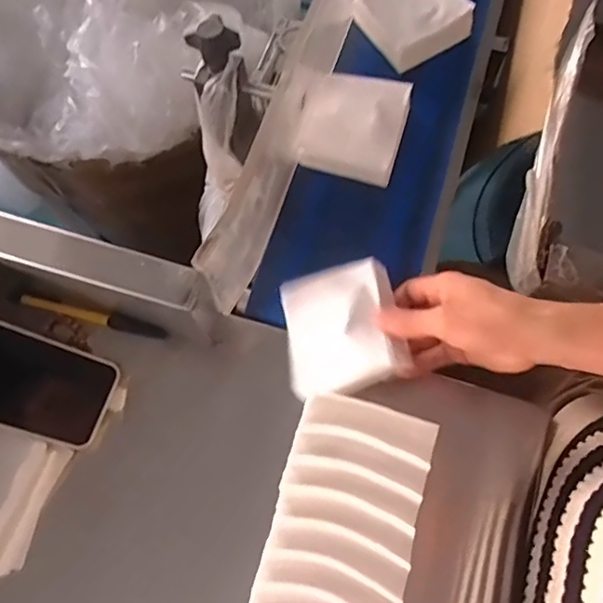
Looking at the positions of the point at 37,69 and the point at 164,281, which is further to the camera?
the point at 37,69

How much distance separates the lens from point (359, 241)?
0.57 m

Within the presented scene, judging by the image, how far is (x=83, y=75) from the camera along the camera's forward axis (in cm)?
78.7

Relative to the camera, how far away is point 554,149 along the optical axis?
0.47 metres

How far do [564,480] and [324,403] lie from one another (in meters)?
0.19

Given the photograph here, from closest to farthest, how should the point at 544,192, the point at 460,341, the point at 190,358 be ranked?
the point at 460,341, the point at 544,192, the point at 190,358

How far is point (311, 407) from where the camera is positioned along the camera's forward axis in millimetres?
398

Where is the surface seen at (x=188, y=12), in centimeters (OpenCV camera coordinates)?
(-15.8, -40.7, 80.5)

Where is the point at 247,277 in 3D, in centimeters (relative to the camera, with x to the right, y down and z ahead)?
(-4.8, -2.2, 51.8)

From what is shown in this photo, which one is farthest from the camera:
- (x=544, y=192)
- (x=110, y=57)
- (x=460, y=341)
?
(x=110, y=57)

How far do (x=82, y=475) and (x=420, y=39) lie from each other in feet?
1.78

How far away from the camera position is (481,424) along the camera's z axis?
2.508ft

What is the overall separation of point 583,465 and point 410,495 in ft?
0.46

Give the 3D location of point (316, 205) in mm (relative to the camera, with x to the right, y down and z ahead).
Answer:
(16, -97, 569)

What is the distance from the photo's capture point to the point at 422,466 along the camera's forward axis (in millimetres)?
379

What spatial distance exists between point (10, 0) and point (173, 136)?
0.38m

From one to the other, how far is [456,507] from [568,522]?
1.538 feet

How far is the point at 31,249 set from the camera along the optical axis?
0.43 meters

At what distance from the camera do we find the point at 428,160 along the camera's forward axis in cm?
58.0

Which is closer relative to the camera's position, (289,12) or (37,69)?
(289,12)

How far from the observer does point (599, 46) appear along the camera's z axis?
0.54m

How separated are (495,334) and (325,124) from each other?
0.27m

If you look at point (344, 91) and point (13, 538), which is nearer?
point (13, 538)
